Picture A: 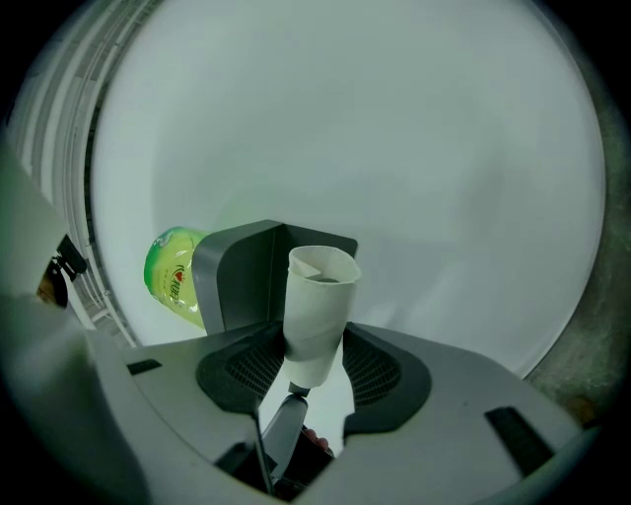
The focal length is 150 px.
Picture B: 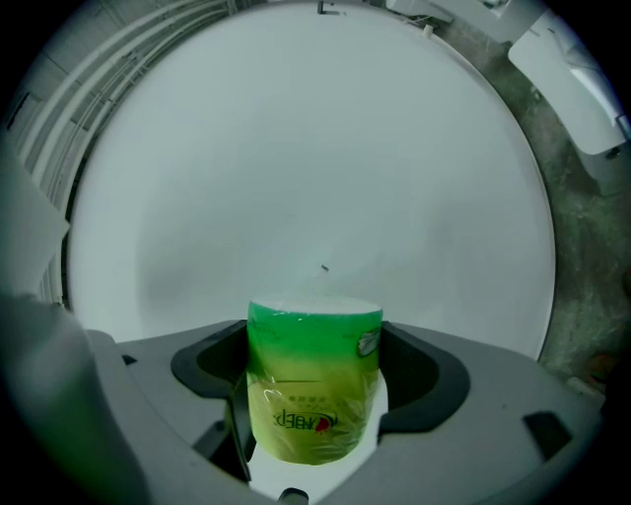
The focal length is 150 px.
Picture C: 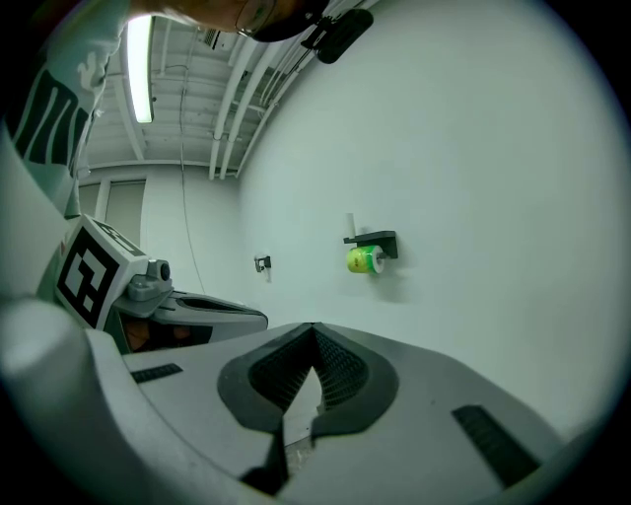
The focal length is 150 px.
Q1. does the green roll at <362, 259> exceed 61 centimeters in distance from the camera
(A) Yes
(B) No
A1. B

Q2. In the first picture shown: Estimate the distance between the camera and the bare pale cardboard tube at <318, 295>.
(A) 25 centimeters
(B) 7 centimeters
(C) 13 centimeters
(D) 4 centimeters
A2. B

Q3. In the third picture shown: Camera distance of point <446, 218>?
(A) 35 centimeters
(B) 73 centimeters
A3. A

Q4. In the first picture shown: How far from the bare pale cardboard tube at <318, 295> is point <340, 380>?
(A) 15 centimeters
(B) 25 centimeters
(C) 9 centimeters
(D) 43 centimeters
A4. B

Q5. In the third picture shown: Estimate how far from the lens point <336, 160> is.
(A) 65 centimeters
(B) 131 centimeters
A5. A

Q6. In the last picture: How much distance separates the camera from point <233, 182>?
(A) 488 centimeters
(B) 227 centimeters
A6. B

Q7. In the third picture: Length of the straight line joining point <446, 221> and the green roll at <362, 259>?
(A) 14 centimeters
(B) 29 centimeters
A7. B

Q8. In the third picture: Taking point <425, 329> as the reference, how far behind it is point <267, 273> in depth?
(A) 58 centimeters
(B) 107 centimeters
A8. B

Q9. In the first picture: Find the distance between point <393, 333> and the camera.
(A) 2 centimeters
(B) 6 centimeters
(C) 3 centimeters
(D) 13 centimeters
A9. B

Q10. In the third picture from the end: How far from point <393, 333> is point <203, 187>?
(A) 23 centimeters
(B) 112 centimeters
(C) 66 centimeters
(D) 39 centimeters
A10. A

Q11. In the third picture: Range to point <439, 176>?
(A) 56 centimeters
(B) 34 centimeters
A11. B

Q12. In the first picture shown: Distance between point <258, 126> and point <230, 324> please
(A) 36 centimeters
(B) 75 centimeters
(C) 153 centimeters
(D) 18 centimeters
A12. D

